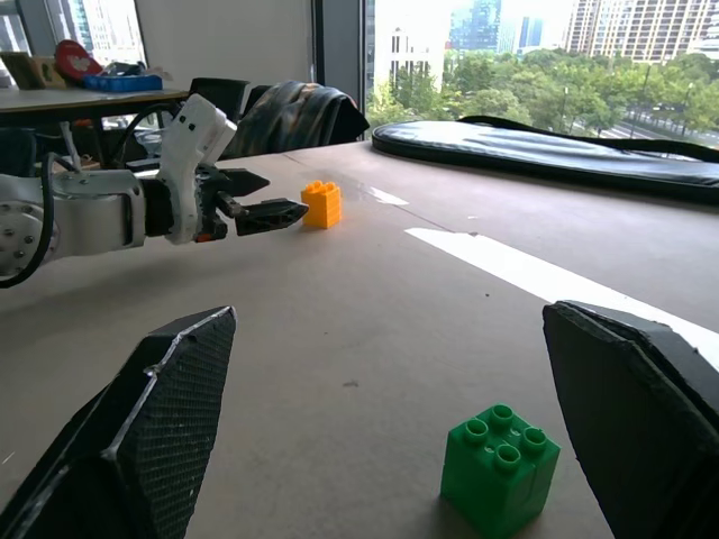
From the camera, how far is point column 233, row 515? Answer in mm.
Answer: about 188 mm
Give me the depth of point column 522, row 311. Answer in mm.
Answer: about 310 mm
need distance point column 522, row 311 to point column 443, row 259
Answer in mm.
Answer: about 94 mm
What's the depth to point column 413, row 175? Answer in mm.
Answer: about 642 mm
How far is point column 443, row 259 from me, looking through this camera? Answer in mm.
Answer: about 387 mm
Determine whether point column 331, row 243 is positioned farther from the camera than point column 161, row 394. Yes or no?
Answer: yes
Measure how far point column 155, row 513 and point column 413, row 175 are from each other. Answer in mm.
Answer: about 614 mm
